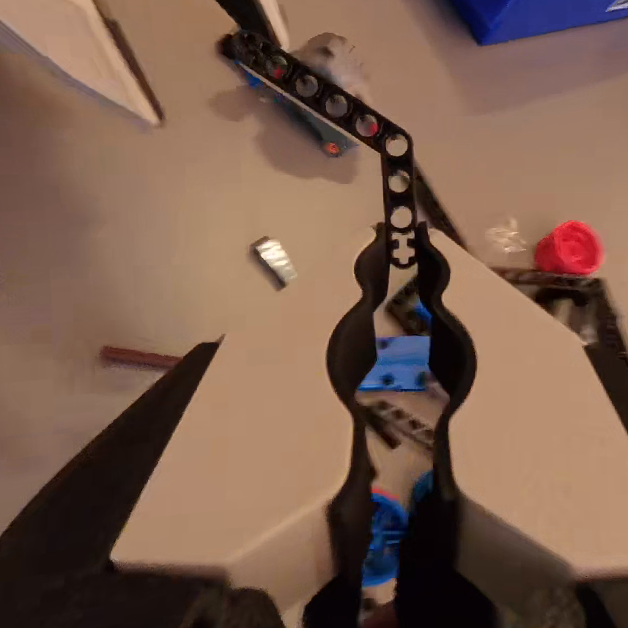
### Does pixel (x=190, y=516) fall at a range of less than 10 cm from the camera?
Yes

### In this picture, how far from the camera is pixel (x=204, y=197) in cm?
26.6 cm

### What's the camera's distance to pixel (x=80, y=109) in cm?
26.5 cm

